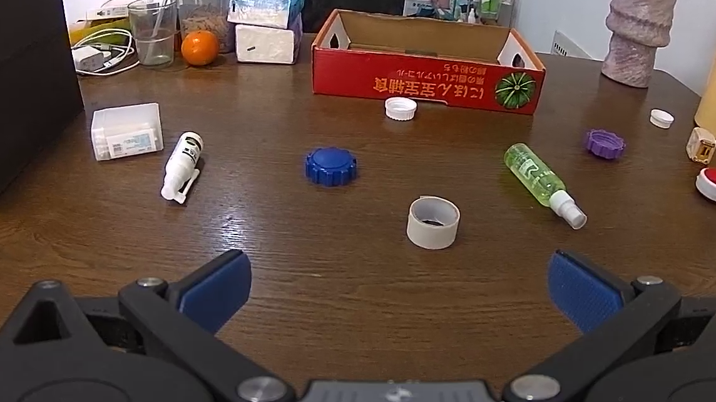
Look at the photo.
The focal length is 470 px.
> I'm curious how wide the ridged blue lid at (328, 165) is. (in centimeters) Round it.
5 centimeters
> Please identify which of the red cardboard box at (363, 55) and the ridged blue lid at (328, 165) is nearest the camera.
the ridged blue lid
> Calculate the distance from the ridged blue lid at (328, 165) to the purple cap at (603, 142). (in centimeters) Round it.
35 centimeters
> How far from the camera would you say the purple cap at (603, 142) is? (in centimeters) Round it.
57 centimeters
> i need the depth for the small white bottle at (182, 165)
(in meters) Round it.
0.43 meters
